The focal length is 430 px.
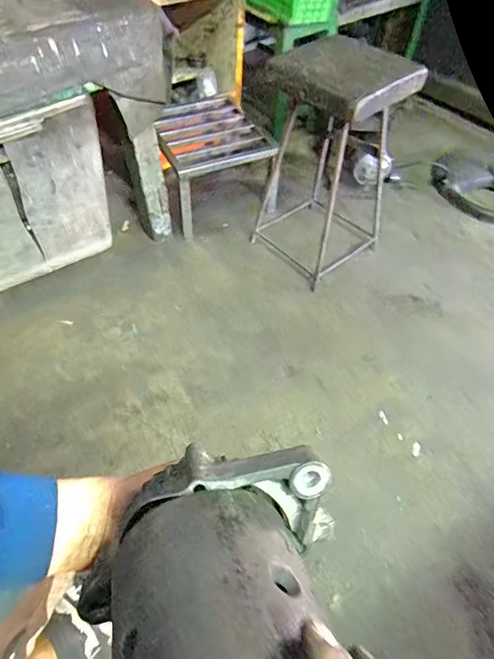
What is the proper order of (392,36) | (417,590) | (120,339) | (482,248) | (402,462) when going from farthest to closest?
(392,36)
(482,248)
(120,339)
(402,462)
(417,590)

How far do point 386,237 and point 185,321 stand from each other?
636mm

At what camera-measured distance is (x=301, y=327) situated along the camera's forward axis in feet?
3.573

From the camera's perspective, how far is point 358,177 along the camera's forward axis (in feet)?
4.202

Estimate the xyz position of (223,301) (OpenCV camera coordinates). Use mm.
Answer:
(-61, -72, 1131)

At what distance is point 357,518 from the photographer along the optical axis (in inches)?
31.57

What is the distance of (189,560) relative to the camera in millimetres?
217

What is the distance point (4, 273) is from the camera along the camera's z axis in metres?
1.056

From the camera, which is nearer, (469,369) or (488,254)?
(469,369)

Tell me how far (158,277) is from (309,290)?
40.6 cm

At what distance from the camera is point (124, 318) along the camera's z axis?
3.522 feet

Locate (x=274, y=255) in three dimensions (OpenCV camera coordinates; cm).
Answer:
(7.8, -20.9, 122.2)

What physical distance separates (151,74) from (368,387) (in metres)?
0.814

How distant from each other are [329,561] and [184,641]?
0.670 meters

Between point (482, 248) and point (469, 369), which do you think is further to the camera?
point (482, 248)

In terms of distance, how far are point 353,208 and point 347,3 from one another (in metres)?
0.599

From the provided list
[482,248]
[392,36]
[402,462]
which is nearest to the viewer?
[402,462]

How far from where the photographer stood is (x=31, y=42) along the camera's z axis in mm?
758

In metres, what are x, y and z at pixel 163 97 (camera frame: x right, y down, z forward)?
(-0.183, -0.508, 0.953)

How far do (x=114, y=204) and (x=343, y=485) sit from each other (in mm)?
942

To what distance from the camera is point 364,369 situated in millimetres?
1019

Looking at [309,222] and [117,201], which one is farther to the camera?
[309,222]

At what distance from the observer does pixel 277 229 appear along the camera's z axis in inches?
53.71
